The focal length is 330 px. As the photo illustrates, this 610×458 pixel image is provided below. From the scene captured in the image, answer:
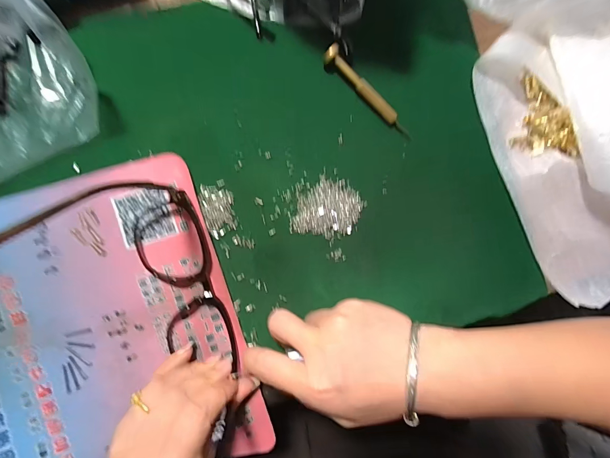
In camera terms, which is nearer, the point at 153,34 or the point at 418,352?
the point at 418,352

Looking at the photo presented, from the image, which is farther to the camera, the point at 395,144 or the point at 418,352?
the point at 395,144

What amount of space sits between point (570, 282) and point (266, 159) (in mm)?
278

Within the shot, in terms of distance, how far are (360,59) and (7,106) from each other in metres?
0.272

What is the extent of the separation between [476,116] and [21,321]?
385mm

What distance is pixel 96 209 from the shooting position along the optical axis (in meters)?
0.239

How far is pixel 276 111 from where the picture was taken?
259 mm

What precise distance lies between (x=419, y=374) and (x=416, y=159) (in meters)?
0.166

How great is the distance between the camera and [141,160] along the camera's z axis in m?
0.245

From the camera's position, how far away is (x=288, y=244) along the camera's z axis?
25.8cm

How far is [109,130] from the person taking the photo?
24.0 centimetres

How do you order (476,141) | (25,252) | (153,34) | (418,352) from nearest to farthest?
(418,352) < (25,252) < (153,34) < (476,141)

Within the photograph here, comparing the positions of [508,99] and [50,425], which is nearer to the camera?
[50,425]

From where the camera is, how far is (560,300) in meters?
0.274

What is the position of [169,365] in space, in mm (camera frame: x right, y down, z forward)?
(-92, 93, 221)

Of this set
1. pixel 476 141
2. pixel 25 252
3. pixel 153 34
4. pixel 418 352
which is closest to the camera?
pixel 418 352

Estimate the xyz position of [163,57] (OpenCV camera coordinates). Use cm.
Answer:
(-10.8, -13.1, 24.9)

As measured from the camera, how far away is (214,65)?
0.253 meters

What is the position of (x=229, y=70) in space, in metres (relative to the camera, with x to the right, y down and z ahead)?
(-0.058, -0.123, 0.253)

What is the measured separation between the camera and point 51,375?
229mm

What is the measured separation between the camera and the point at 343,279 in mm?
262

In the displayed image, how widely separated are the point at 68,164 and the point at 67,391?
0.528ft

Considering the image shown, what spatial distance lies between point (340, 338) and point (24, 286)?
222mm
